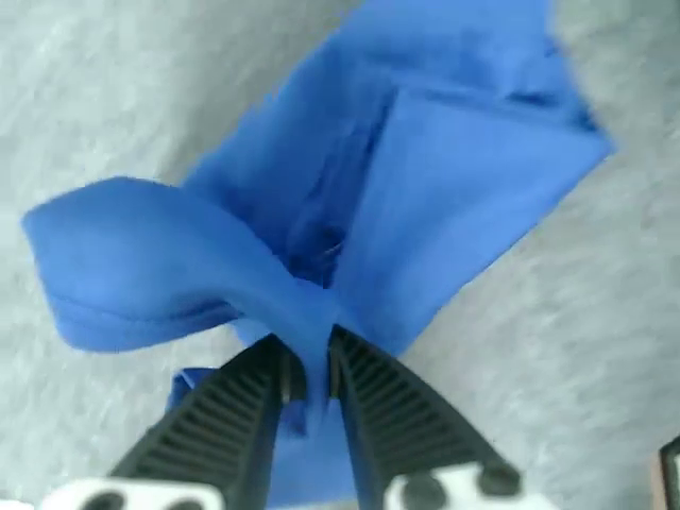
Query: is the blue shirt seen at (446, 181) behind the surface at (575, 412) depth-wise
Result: No
